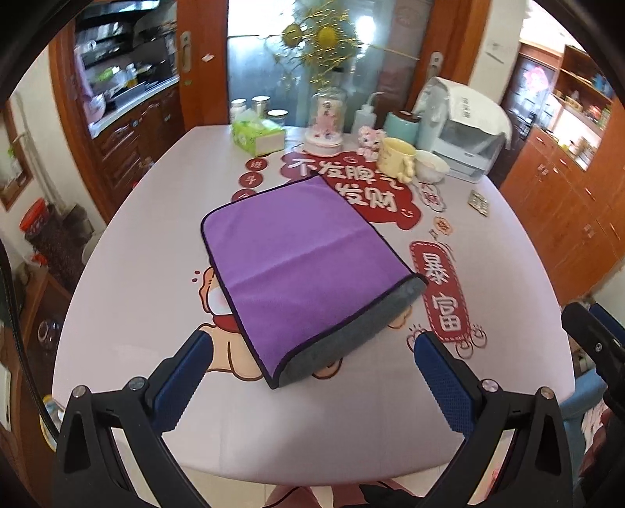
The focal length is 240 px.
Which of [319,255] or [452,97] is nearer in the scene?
[319,255]

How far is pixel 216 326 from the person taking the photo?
309mm

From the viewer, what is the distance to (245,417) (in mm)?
244

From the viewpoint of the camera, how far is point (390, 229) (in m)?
0.461

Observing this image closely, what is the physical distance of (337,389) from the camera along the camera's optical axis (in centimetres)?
28.0

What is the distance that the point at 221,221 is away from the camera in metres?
0.415

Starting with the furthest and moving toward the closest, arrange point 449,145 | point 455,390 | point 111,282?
point 449,145, point 111,282, point 455,390

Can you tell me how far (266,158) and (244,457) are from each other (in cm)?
61.5

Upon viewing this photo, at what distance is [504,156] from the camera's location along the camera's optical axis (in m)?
2.091

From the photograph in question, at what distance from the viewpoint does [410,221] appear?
485 mm

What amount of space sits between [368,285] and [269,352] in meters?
0.182

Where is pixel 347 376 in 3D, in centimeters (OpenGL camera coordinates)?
(4.8, -14.7, -29.0)

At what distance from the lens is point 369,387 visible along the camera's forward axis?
28.5 centimetres

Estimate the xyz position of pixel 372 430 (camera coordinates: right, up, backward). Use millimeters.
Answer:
(79, -213, -249)

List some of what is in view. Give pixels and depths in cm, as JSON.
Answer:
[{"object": "covered white appliance", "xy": [464, 136], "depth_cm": 53.1}, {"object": "purple towel", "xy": [296, 262], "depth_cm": 38.2}, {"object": "teal canister", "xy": [402, 123], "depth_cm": 58.2}, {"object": "tissue box", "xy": [256, 135], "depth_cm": 52.2}, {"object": "pink printed tablecloth", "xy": [156, 250], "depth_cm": 36.8}, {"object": "yellow mug", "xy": [397, 158], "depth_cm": 52.3}]

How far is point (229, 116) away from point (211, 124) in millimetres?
76

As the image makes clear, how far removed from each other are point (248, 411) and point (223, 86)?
2.832 ft

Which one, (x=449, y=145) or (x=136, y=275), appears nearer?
(x=136, y=275)
